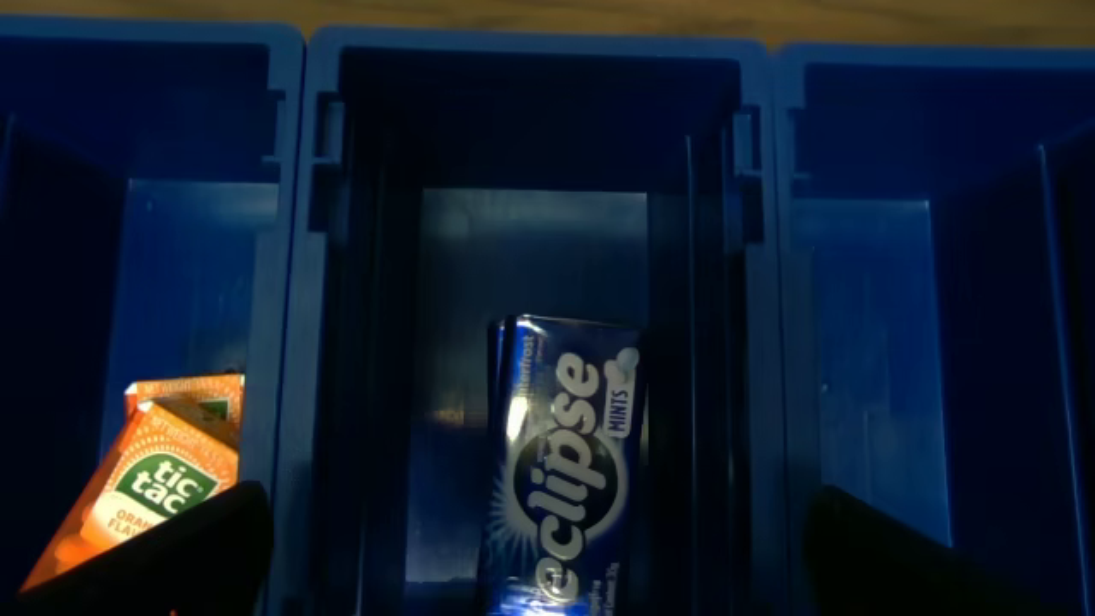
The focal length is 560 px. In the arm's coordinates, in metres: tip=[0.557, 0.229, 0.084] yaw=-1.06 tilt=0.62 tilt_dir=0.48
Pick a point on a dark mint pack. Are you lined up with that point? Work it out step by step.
Dark mint pack: at (565, 462)
Spot straight below the gripper: (542, 453)
Gap right in the image ≈ 0.006 m
Gap up in the image ≈ -0.002 m
Image right, in the arm's axes = (cos(yaw), sin(yaw)) = (cos(-1.06), sin(-1.06)) = (0.489, -0.872)
Image up, in the arm's axes = (-sin(yaw), cos(yaw)) = (0.872, 0.489)
Move = gap right · image right + gap up · image up = 0.006 · (0.489, -0.872) + (-0.002) · (0.872, 0.489) = (0.001, -0.006) m
New position = tip + move = (0.557, 0.229) + (0.001, -0.006) = (0.558, 0.223) m
Distance to move = √(0.001² + (-0.006)²) = 0.006 m
Lined up (within 0.02 m)? 0.006 < 0.02, so yes
